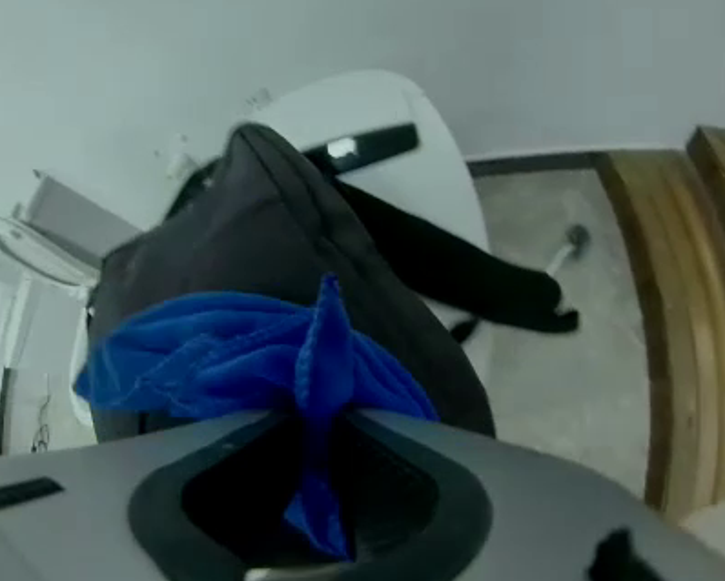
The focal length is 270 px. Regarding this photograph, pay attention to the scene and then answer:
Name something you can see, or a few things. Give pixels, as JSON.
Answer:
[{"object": "backpack", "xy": [272, 234]}, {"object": "cloth", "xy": [316, 370]}]

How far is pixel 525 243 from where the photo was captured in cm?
77.4

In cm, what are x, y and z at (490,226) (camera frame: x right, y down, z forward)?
(40.1, -19.1, 81.8)

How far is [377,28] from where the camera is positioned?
405 mm

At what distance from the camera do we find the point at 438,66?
19.23 inches

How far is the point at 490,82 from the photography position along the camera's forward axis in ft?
1.711

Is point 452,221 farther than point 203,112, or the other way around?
point 203,112

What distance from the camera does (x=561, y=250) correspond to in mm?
730

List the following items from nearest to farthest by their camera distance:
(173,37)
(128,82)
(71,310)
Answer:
(173,37) < (128,82) < (71,310)

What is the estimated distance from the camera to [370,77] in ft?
1.235

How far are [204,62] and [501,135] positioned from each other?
0.783m

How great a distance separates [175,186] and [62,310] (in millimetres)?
949

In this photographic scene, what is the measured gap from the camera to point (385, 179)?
1.086ft

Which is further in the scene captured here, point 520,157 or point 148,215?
point 148,215

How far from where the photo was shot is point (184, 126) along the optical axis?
0.593 meters

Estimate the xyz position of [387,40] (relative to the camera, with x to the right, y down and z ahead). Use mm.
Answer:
(69, -495, 432)

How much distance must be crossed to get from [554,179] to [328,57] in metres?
0.773

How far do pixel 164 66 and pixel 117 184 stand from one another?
643 millimetres
